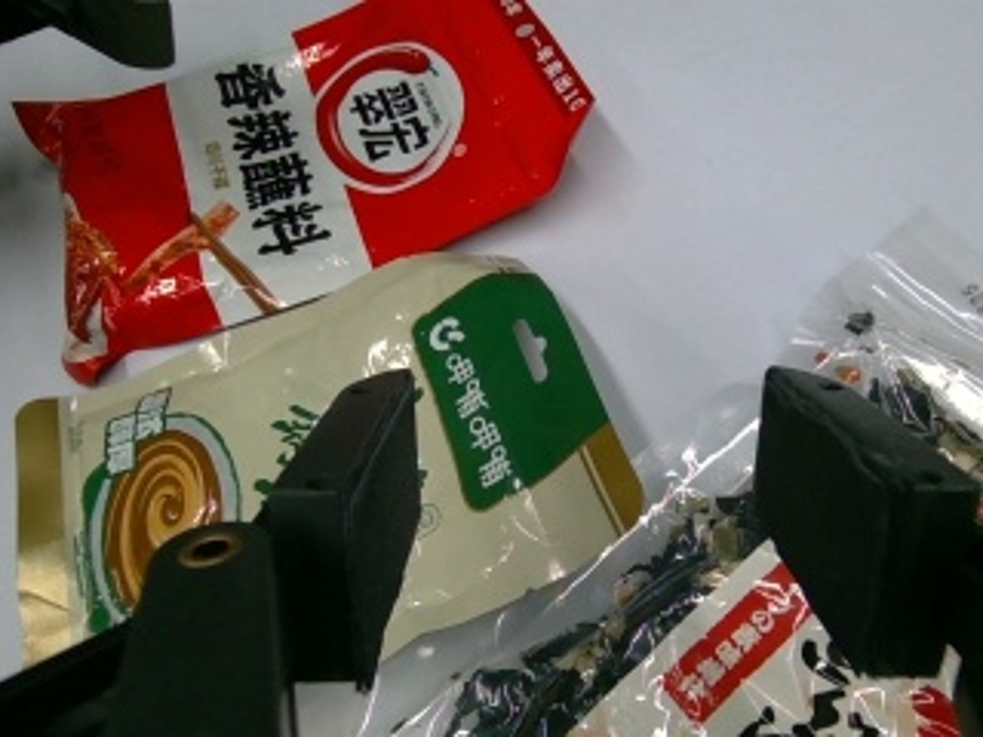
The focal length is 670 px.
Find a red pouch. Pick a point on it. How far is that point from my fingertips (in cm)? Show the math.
Where the fingertips would meet: at (583, 408), depth ≈ 11.2 cm
Red pouch: at (308, 161), depth ≈ 27.4 cm
Ahead = object depth − fingertip depth = 27.4 − 11.2 = 16.2 cm
Right of the fingertips ≈ -10.0 cm
Down from the fingertips ≈ -9.2 cm
Straight-line distance = √(ahead² + right² + down²) = √(16.2² + (-10.0)² + (-9.2)²) = 21.1 cm
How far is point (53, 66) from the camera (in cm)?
33.3
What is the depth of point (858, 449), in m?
0.073
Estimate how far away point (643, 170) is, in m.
0.258
